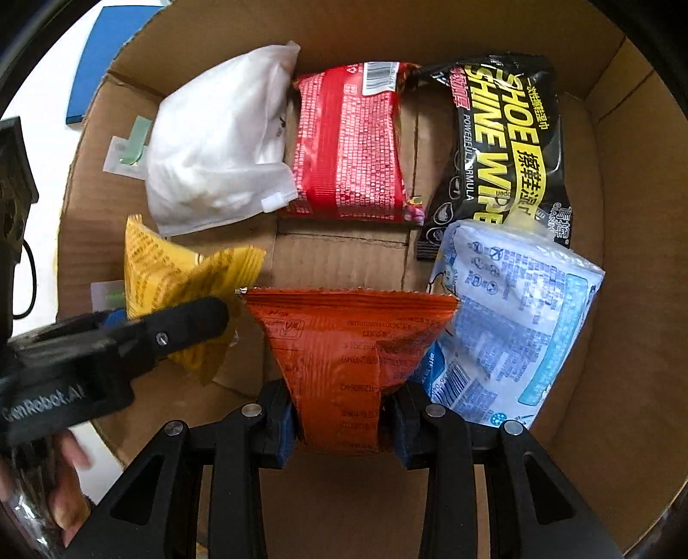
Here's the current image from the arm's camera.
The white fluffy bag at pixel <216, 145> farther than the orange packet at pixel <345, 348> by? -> 2.1 centimeters
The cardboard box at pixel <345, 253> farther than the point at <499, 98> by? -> 6.1 centimeters
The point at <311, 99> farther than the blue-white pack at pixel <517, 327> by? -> 3.0 centimeters
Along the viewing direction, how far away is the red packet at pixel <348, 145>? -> 10.5 centimeters
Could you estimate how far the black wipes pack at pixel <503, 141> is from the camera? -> 8.4 centimeters
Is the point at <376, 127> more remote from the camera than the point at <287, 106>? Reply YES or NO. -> NO
